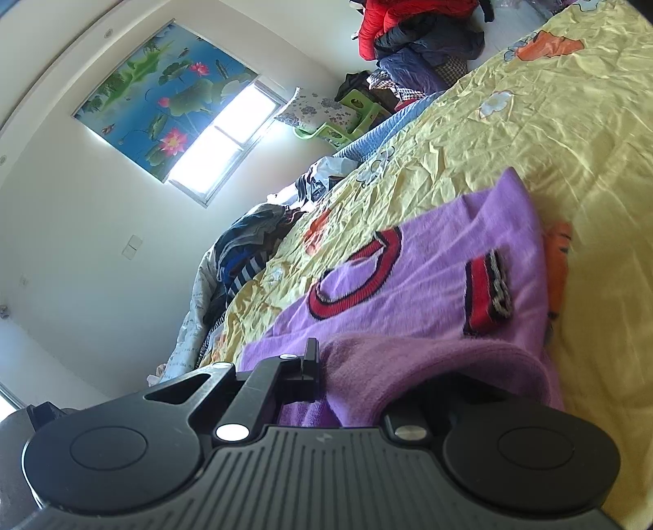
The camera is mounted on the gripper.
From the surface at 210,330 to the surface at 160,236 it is 124.8 cm.
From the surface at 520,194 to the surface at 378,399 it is 20.0 cm.
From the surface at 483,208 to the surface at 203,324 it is 112.9 cm.
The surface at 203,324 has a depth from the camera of 114.1 cm.
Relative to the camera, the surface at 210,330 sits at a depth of 112.7 cm.
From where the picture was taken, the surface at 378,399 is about 7.0 cm away.
